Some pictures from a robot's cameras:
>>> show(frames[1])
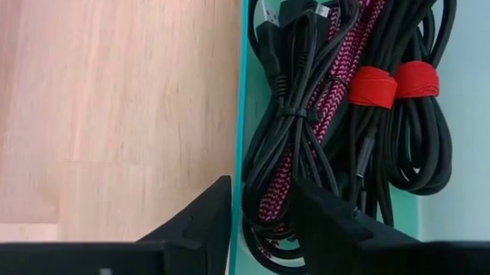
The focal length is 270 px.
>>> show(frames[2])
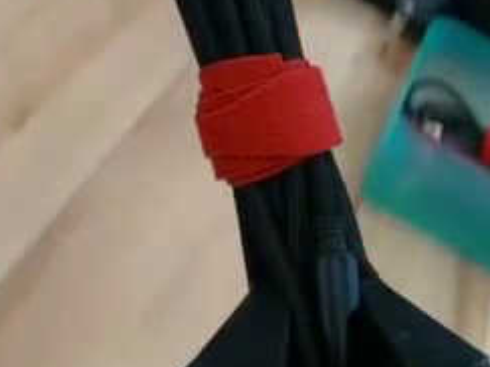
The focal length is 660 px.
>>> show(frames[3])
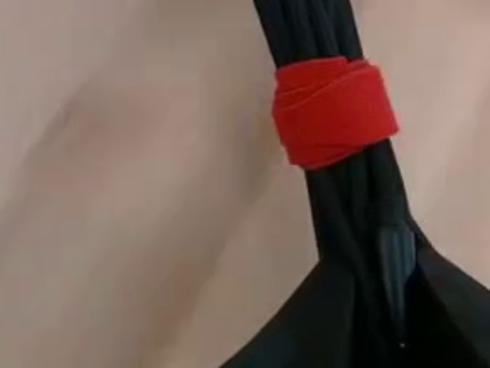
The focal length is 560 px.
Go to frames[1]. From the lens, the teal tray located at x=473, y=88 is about 7.1 in away.
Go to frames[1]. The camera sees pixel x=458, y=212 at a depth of 6.5 in.
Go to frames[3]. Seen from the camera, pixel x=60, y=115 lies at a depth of 5.4 in.
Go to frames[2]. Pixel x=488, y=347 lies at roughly 14.0 in from the camera.
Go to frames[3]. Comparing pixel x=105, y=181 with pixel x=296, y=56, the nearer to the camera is pixel x=296, y=56.
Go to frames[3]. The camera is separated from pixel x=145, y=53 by 5.6 in.
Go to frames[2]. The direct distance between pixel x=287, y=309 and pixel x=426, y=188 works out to 11.5 in.
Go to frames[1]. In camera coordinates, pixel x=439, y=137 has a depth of 5.3 in.
